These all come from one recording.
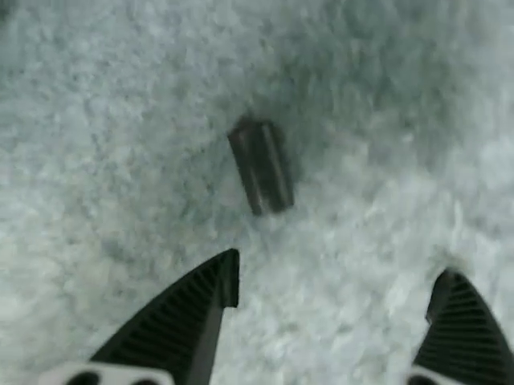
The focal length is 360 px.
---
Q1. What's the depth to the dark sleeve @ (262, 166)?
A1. 0.141 metres

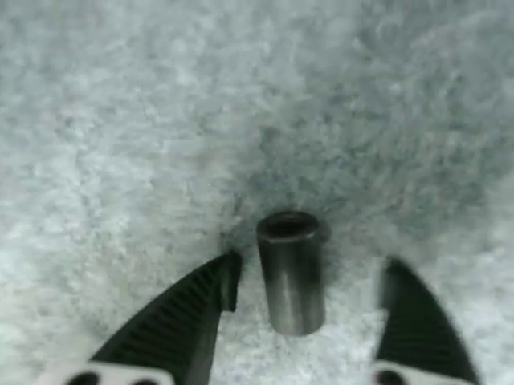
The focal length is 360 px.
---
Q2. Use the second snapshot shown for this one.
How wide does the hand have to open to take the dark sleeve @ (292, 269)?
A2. 0.016 metres

